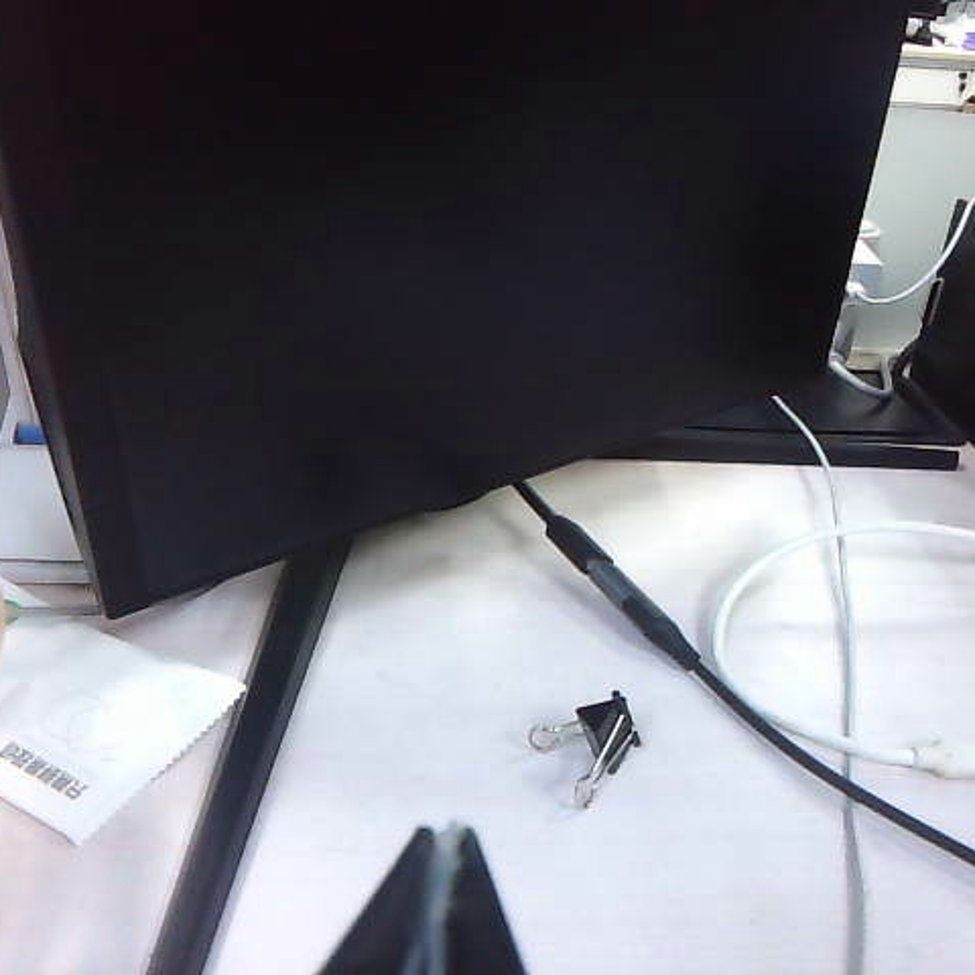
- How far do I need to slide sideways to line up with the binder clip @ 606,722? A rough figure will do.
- right by 3cm
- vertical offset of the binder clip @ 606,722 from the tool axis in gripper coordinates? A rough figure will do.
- down by 13cm
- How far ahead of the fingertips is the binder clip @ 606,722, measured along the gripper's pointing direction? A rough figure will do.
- 16cm
